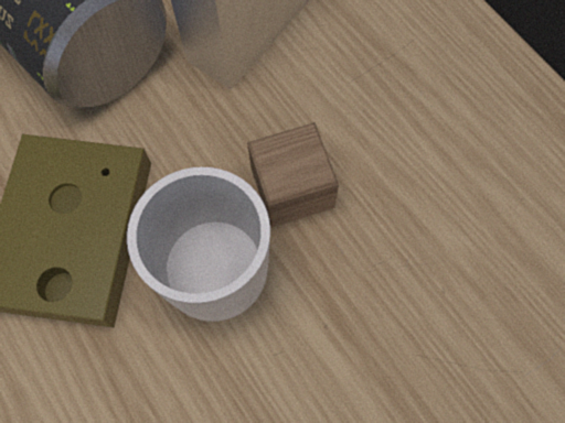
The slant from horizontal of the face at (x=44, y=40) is 41°.
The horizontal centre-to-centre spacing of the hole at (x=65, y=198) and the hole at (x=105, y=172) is 0.023 m.
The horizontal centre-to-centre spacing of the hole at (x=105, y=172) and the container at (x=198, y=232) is 0.070 m.
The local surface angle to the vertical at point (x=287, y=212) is 0°.
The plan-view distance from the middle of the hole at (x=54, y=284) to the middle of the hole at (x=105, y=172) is 0.060 m.
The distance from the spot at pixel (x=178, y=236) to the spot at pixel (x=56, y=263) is 0.058 m.
